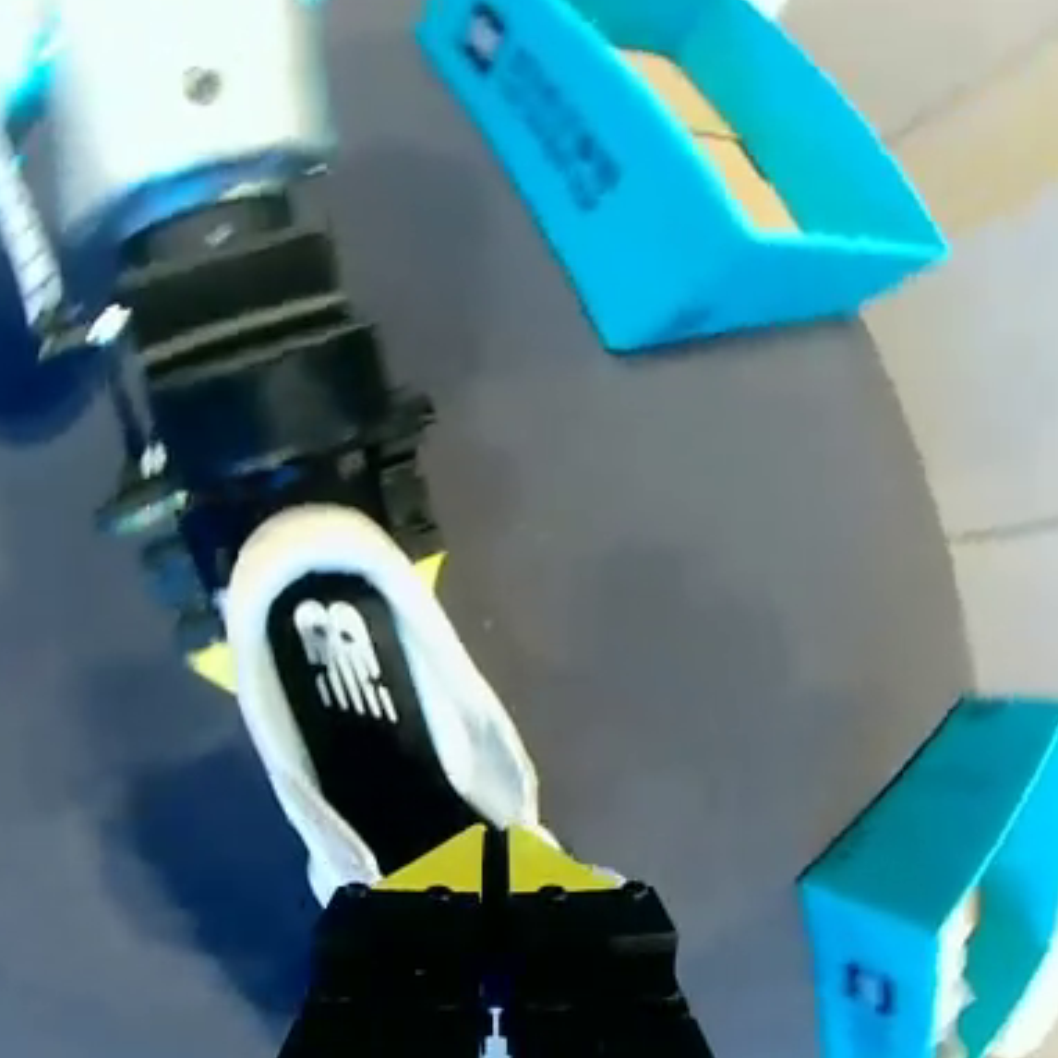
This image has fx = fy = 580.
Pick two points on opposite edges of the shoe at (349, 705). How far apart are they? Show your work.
Actual span ≈ 8.7 cm
Opposite edges: (256, 743), (469, 657)
Apparent span = √((469 − 256)² + (743 − 657)²) = 230 px
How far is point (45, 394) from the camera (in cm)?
23.6
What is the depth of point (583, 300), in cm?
33.8
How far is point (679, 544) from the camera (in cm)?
35.3
